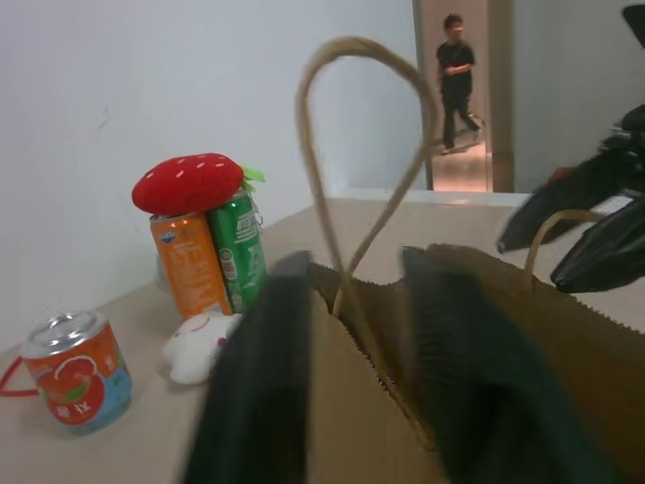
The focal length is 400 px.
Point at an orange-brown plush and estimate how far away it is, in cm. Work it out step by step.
Location: (196, 182)
Endpoints: (132, 192), (243, 176)
Span in pixels = √((243 - 132)² + (192 - 176)²) = 112 px
Real span ≈ 10.8 cm
Distance = focal length · real span / span in pixels = 400 · 10.8 / 112 = 38.6 cm
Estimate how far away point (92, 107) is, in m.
0.540
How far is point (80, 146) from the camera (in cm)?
53.1
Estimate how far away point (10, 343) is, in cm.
48.4
